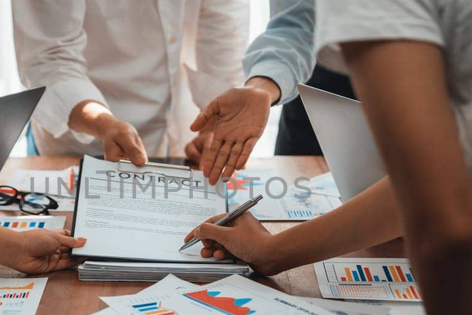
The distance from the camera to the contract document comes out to 1.30 m.
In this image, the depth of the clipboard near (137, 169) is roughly 1.40 m.
